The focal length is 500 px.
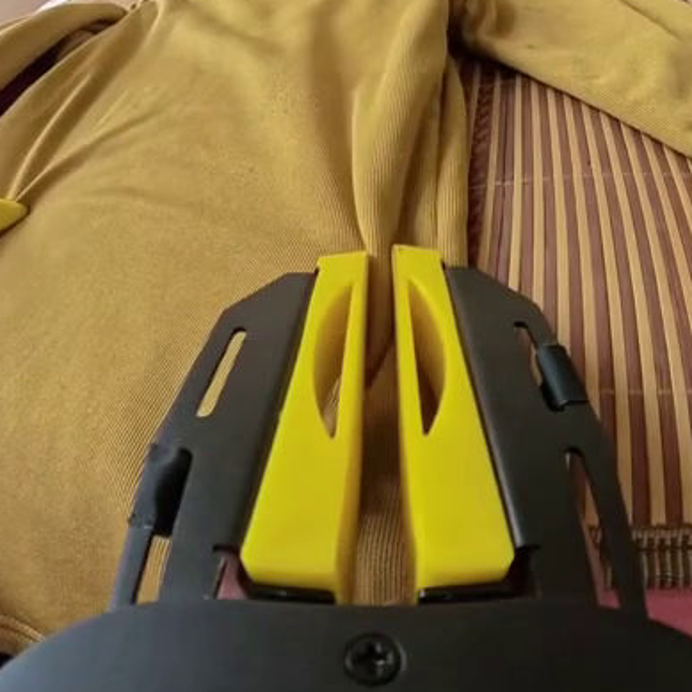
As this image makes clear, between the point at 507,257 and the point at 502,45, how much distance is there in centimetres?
14.3

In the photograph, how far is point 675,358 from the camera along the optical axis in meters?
0.129

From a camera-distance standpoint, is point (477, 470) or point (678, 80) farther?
point (678, 80)

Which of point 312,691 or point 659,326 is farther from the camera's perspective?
point 659,326

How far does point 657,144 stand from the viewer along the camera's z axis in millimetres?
178

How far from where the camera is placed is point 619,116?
18.8cm

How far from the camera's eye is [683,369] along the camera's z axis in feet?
0.414

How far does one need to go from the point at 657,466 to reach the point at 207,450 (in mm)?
111

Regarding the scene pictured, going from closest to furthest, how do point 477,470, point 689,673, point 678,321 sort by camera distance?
point 689,673 → point 477,470 → point 678,321

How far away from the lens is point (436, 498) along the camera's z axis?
0.071m

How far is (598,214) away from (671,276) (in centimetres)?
3.8

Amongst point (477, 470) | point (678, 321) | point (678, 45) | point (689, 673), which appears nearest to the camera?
point (689, 673)

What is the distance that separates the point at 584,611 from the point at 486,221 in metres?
0.152

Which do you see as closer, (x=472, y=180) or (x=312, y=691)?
(x=312, y=691)

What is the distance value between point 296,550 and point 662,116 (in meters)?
0.218

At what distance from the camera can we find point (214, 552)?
6.7 cm

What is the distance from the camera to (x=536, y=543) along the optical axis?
6.4 centimetres

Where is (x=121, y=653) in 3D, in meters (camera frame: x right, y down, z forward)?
(-0.026, 0.036, 0.049)

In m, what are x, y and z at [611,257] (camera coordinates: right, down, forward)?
(0.091, -0.029, 0.155)

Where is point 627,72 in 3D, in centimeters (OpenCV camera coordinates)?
(13.5, -12.8, 19.2)

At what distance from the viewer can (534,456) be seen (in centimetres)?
7.5

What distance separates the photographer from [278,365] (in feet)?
0.297
